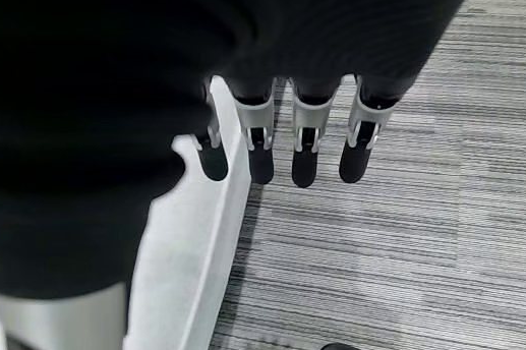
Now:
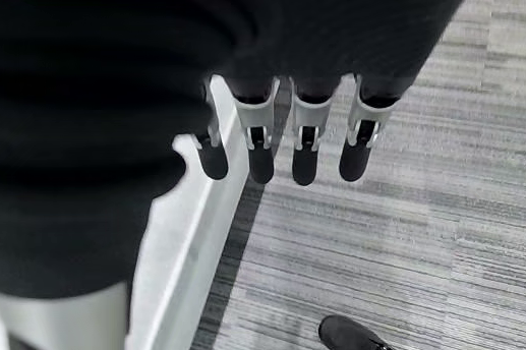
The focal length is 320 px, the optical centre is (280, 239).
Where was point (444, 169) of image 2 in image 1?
[443, 83]
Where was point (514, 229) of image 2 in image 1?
[512, 128]
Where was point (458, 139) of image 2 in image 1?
[453, 57]
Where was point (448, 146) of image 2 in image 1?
[444, 63]
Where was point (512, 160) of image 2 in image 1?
[503, 70]
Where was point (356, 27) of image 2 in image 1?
on the gripper
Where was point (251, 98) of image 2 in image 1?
on the gripper
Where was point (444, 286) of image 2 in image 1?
[455, 183]
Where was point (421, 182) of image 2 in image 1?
[424, 97]
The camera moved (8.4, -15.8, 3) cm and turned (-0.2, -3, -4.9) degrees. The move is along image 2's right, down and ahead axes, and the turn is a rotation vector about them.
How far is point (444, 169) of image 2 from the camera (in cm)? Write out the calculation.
Match in image 1: (443, 83)
Lens distortion: small
Corrected for the turn = (443, 83) rotated by (0.2, 3, 4.9) degrees = (478, 93)
Shift in y = 93 − 169 = -76 px
Pixels from centre = 93 − 239 = -146 px
Depth = (focal length × move down − pixels from centre × move ahead) / shift = (320 × (-15.8) − (-146) × 3) / (-76) = (-5056 − (-438)) / (-76) = -4618 / (-76) = 60.8 cm
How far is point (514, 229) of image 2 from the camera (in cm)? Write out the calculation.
Match in image 1: (512, 128)
Lens distortion: small
Corrected for the turn = (512, 128) rotated by (0.2, 3, 4.9) degrees = (548, 144)
Shift in y = 144 − 229 = -85 px
Pixels from centre = 144 − 239 = -95 px
Depth = (focal length × move down − pixels from centre × move ahead) / shift = (320 × (-15.8) − (-95) × 3) / (-85) = (-5056 − (-285)) / (-85) = -4771 / (-85) = 56.1 cm
